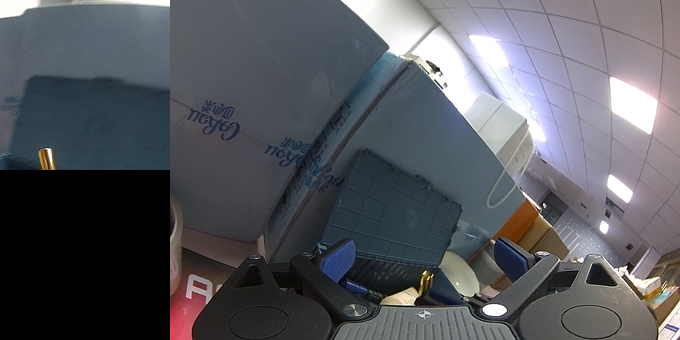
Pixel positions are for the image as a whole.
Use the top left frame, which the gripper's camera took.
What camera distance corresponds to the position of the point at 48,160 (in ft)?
0.40

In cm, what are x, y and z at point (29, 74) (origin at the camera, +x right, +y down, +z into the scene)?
(-6.9, -1.4, 27.3)

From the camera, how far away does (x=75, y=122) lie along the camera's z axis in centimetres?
22.7

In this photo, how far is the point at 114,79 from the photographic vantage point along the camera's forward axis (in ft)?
0.76

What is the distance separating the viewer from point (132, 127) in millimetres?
207

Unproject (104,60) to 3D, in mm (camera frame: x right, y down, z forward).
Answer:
(22, -27, 239)

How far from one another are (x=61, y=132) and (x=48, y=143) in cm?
1.9

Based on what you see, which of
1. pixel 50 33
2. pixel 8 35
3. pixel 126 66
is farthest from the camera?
pixel 8 35

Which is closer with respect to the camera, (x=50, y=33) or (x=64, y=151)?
(x=64, y=151)

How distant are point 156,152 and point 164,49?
0.10 m

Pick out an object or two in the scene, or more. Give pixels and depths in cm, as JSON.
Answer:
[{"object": "open blue storage box", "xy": [119, 124], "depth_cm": 21.2}]

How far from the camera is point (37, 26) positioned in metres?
0.27

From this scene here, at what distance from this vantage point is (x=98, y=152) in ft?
0.68

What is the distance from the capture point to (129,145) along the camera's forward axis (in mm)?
201

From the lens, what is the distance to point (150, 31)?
22.2 cm

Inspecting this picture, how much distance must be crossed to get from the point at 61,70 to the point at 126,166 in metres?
0.13

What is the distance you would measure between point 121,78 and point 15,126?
0.434 feet

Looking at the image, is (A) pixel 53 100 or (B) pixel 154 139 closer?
(B) pixel 154 139
